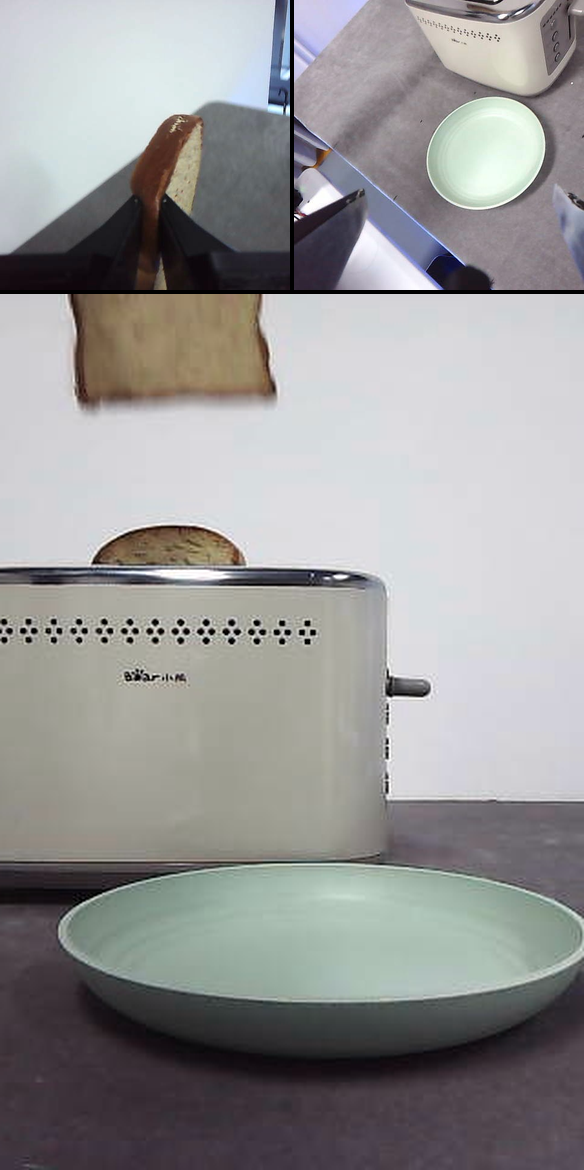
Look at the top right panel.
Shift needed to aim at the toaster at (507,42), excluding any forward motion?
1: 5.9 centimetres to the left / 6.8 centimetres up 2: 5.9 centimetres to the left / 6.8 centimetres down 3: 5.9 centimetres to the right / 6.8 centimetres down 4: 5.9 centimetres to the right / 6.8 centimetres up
4: 5.9 centimetres to the right / 6.8 centimetres up
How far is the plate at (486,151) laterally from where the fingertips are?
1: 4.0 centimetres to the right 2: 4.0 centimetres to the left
1: 4.0 centimetres to the right
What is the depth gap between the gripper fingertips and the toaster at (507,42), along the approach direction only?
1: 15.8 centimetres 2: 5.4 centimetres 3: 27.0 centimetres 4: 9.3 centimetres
3: 27.0 centimetres
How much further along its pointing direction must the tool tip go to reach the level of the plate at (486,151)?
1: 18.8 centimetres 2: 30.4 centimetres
2: 30.4 centimetres
